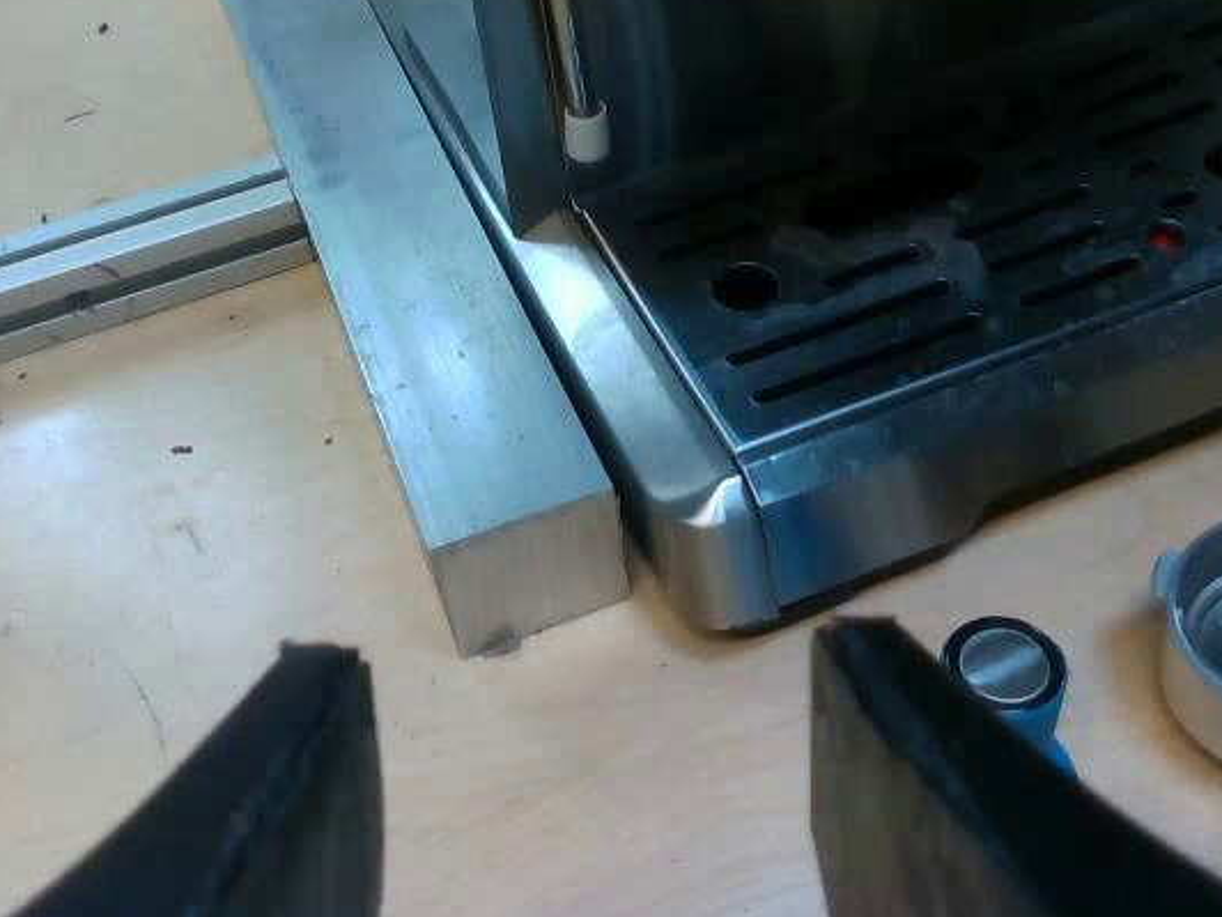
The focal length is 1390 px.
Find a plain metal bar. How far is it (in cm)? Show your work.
Position in the image: (410, 299)
Endpoints: (318, 254), (467, 199)
Span in pixels = √((467 − 318)² + (254 − 199)²) = 159 px
Real span ≈ 5.0 cm
Distance = focal length × real span / span in pixels = 1390 × 5.0 / 159 = 43.7 cm
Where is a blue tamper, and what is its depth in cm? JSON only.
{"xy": [1009, 667], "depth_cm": 29.2}
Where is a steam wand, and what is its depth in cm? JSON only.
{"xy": [561, 24], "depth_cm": 37.4}
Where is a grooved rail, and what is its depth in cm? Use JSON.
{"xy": [37, 276], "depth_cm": 47.6}
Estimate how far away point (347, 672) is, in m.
0.110
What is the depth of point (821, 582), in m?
0.369
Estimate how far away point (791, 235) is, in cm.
40.5
